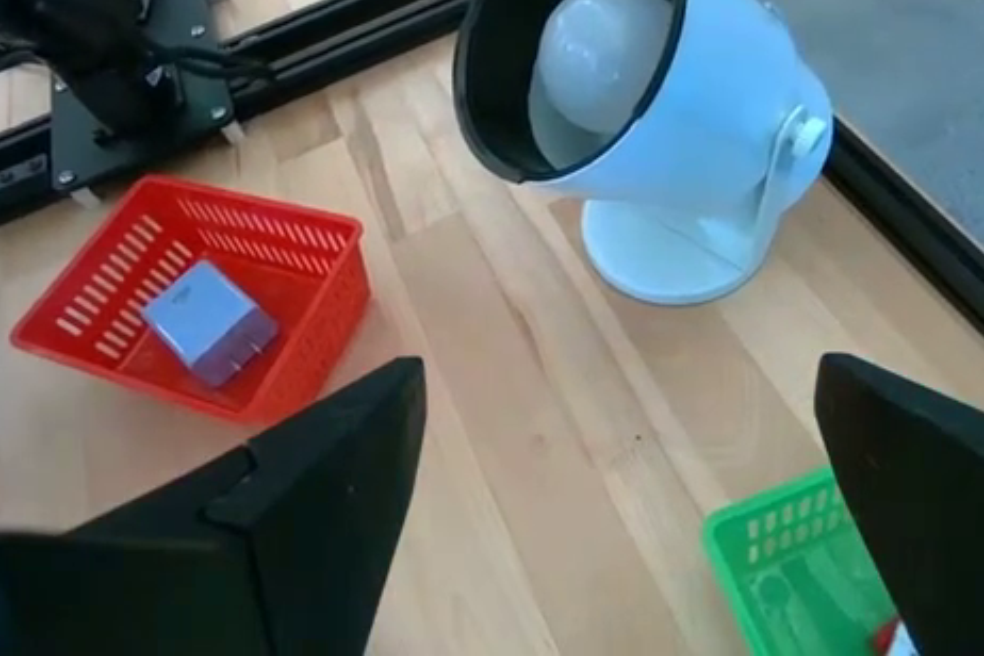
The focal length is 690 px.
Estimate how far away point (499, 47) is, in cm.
28.9
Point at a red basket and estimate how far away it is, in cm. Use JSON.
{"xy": [318, 322], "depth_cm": 33.3}
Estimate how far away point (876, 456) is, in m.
0.089
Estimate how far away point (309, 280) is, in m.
0.405
